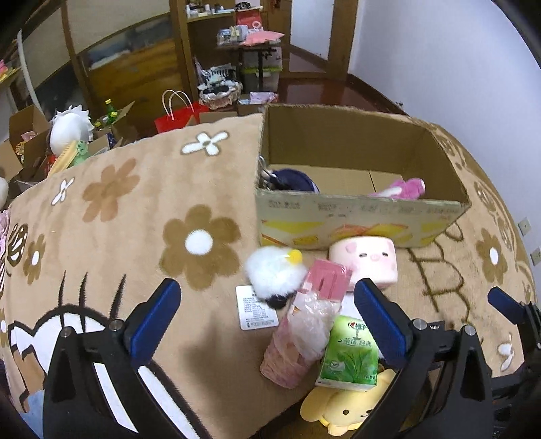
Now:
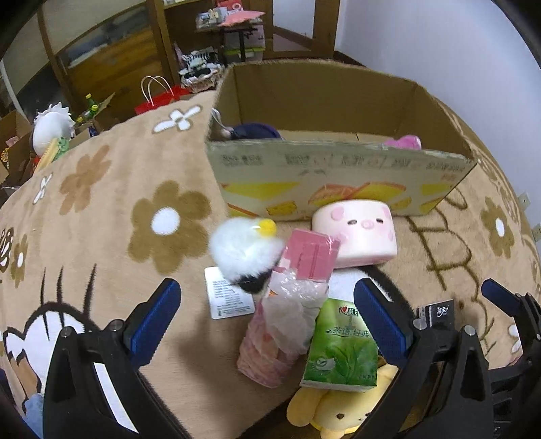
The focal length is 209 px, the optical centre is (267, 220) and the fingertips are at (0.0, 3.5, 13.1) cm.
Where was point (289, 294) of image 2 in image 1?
[311, 311]
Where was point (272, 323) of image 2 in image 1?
[296, 333]
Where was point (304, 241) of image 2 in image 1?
[325, 269]
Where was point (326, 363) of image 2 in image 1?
[338, 365]
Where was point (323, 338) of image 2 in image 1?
[335, 346]
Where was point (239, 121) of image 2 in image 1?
[267, 155]
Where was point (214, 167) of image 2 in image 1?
[259, 207]
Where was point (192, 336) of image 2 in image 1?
[222, 344]
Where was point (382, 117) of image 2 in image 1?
[394, 157]
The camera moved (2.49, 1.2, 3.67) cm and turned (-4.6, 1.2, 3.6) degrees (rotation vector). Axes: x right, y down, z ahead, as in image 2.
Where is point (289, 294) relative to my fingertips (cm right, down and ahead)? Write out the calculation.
Same point in image 1: (311, 311)
Lens distortion: too large to triangulate
Depth ≈ 14.3 cm
Right of the camera ≈ 1.6 cm
Down from the camera ≈ 5.3 cm
From the fingertips = (right, down, depth) − fingertips = (1.6, 5.3, 14.3) − (0.0, 3.5, 13.1) = (1.6, 1.8, 1.2) cm
If I closed now, would that point be between the fingertips? no
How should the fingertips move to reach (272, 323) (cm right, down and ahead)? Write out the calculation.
Same point in image 1: (296, 333)
Lens distortion: too large to triangulate
Depth ≈ 13.8 cm
Right of the camera ≈ 0.4 cm
Down from the camera ≈ 7.4 cm
From the fingertips = (right, down, depth) − fingertips = (0.4, 7.4, 13.8) − (0.0, 3.5, 13.1) = (0.4, 3.9, 0.7) cm
If I closed now, would that point be between the fingertips? no
